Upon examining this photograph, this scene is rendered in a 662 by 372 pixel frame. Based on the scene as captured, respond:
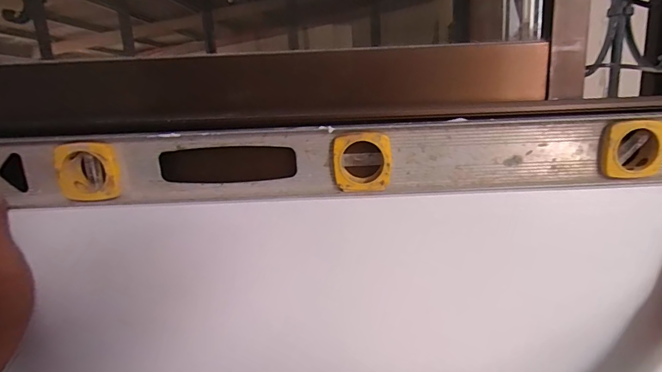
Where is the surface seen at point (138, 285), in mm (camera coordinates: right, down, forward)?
(-154, 80, 330)

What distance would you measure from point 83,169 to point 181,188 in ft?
0.266

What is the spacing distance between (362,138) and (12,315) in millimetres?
290

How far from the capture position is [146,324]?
13.76 inches

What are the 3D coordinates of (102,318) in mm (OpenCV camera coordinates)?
(-185, 109, 336)

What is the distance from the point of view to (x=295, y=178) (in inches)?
12.40

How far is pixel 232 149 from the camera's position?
0.320m

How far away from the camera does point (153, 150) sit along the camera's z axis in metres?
0.322

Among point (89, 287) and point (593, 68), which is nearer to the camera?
point (89, 287)

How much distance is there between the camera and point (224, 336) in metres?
0.374

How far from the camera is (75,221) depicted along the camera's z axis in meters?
0.305

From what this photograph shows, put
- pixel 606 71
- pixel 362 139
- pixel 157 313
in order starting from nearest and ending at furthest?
pixel 362 139 < pixel 157 313 < pixel 606 71

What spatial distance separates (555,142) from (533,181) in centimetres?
3.4

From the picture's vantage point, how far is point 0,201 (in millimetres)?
328

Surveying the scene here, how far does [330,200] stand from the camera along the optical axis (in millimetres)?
319

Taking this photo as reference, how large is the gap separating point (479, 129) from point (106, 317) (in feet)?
1.115

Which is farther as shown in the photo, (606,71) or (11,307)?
(606,71)

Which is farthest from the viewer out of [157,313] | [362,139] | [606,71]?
[606,71]

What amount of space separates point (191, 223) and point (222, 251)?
39 mm

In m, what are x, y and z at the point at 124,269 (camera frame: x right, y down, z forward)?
(-0.160, 0.066, 0.320)

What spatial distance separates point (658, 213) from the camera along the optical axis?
28.1 cm
